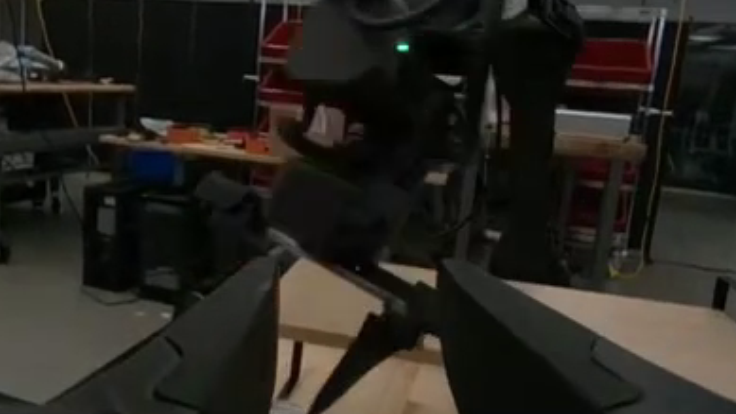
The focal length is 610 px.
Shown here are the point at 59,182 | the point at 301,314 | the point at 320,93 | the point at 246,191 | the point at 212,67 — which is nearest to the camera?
the point at 320,93

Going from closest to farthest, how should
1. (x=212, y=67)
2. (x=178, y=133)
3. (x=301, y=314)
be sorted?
(x=301, y=314)
(x=178, y=133)
(x=212, y=67)

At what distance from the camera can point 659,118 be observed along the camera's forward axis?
3683 millimetres

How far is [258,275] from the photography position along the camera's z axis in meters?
0.094

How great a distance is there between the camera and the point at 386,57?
0.309 m

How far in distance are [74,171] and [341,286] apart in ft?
12.494

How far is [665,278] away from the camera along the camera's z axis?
3.650m

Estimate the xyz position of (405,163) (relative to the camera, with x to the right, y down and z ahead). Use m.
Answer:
(0.021, -0.026, 0.360)

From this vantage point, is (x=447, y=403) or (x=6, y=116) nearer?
(x=447, y=403)

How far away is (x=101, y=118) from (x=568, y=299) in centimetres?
406.5

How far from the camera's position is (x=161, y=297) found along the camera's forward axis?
303.3 cm

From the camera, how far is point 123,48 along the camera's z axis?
4672 mm

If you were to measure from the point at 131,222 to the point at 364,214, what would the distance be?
2.910m

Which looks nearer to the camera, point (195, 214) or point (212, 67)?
point (195, 214)

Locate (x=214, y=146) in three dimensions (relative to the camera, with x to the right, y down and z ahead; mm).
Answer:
(-796, -314, 3102)

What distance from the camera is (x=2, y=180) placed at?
335.0cm

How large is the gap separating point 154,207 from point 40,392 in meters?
1.117

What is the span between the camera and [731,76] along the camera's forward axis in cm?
487.6

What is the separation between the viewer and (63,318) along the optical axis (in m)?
2.678

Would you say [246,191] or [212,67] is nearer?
[246,191]

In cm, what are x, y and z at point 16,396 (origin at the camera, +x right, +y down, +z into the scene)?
(-122.0, 65.8, 202.8)

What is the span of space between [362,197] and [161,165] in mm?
3178

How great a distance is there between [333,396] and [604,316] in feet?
0.995
